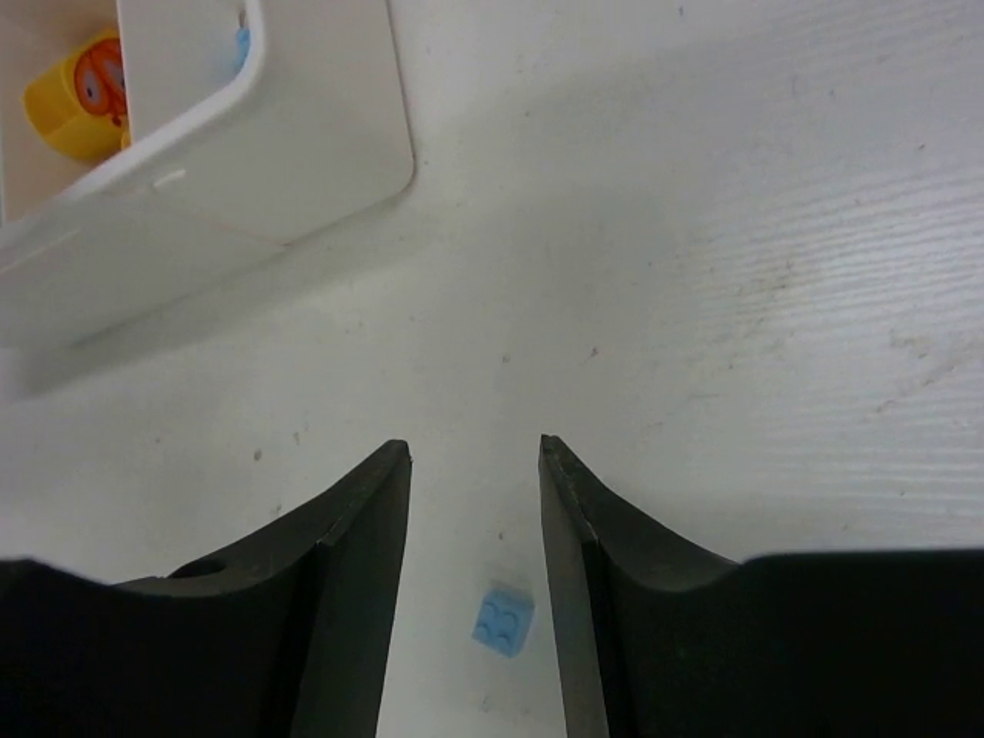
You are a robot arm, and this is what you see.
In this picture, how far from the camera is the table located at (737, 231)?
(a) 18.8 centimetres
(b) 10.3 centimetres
a
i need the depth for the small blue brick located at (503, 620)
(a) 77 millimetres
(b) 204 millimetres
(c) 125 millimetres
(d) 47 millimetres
b
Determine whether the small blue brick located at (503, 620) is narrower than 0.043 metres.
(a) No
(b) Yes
b
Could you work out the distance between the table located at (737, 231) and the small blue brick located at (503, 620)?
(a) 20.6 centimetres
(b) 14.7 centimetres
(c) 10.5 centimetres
b
